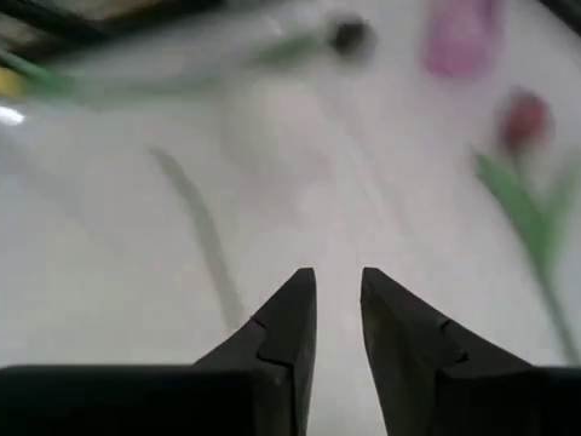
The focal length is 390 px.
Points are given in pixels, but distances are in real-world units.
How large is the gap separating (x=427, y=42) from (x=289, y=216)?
21.9 centimetres

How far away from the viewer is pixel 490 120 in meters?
0.338

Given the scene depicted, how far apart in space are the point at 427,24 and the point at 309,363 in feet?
1.226

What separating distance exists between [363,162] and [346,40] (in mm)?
159

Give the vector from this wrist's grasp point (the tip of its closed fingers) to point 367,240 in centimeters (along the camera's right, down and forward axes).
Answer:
(4.6, -0.2, 19.5)

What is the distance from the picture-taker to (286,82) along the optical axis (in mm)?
418

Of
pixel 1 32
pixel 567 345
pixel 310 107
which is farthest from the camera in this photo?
pixel 1 32

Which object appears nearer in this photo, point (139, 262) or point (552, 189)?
point (552, 189)

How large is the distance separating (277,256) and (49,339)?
0.196m

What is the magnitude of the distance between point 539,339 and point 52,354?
0.353m

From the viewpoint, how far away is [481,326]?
25.3 cm

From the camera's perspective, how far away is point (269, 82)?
42.4 cm

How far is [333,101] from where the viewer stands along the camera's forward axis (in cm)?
39.0

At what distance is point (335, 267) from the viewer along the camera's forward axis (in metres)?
0.297

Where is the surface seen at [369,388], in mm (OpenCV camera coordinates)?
(51, 110, 248)

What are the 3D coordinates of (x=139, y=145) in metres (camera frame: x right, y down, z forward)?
(-0.157, -0.075, 0.414)

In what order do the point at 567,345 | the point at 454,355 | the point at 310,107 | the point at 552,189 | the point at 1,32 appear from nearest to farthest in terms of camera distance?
the point at 454,355 < the point at 567,345 < the point at 552,189 < the point at 310,107 < the point at 1,32

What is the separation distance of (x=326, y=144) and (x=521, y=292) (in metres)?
0.201

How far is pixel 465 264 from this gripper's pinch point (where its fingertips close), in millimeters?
202

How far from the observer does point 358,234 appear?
1.008ft

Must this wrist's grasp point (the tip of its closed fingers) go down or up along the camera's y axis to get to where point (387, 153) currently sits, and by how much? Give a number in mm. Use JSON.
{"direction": "up", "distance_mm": 77}

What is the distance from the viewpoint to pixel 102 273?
34.0 centimetres

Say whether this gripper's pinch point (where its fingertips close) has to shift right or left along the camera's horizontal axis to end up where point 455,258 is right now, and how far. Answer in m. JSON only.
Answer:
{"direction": "right", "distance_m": 0.106}

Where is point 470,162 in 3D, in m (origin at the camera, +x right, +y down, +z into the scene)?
(0.150, -0.046, 0.320)

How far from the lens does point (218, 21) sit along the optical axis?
509mm

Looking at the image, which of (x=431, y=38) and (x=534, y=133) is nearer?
(x=534, y=133)

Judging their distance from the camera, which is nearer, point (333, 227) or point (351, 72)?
point (333, 227)
